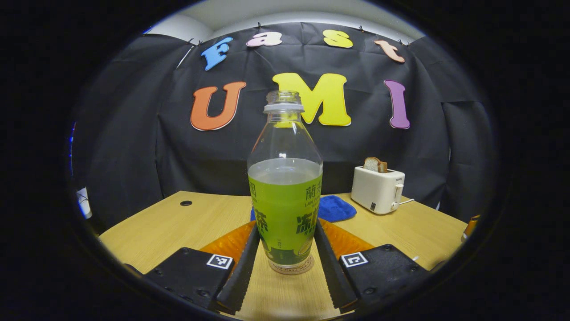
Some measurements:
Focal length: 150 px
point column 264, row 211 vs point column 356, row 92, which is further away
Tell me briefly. It would be point column 356, row 92.
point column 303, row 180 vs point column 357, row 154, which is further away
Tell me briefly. It would be point column 357, row 154.
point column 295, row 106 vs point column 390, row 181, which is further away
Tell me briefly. It would be point column 390, row 181.
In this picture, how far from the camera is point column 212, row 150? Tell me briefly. Depth: 56cm.
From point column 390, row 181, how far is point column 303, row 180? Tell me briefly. It's about 39cm.
